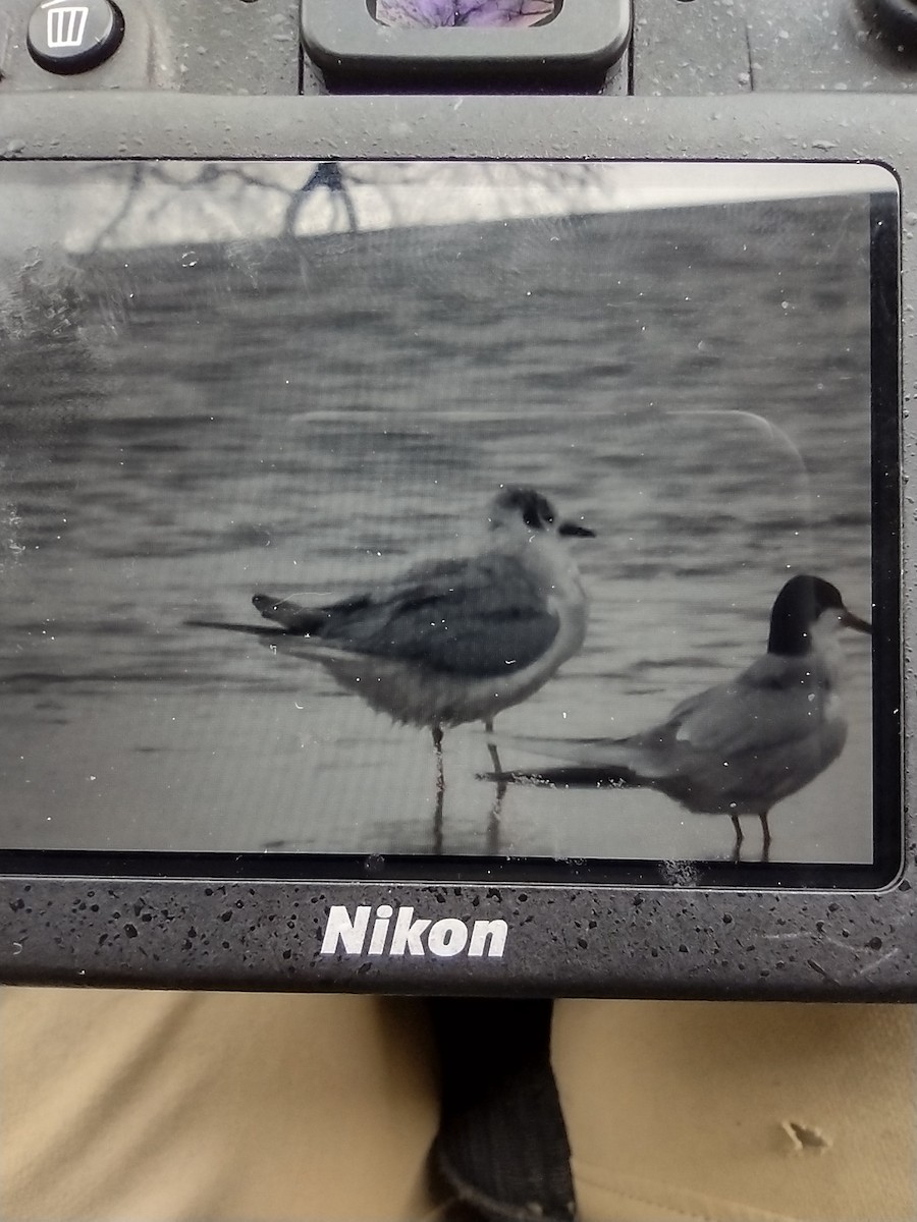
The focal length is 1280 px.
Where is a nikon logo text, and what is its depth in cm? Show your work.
Location: (410, 934)
Endpoints: (326, 929), (505, 941)
Span in pixels = √((505 - 326)² + (941 - 929)²) = 179 px
Actual span ≈ 1.3 cm
Distance = focal length × actual span / span in pixels = 1280 × 1.3 / 179 = 9.3 cm
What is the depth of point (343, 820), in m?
0.091
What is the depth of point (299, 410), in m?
0.093
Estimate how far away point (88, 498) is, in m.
0.093
